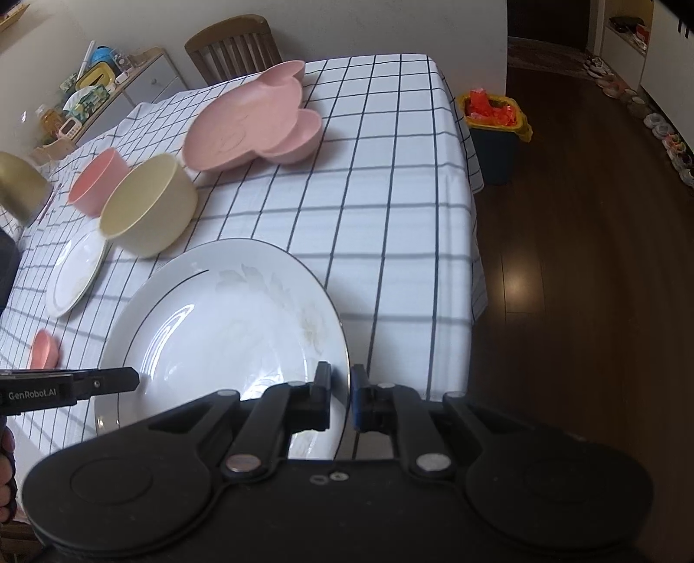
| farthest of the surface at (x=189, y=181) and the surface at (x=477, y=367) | surface at (x=477, y=367) |
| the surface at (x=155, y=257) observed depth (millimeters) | 299 |
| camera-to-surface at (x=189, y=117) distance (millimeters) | 442 |
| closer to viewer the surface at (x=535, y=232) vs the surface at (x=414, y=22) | surface at (x=414, y=22) |
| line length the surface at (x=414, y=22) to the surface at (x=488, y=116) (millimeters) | 422 |
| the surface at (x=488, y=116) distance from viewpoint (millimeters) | 923 |
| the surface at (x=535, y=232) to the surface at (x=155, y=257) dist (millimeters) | 1148 |
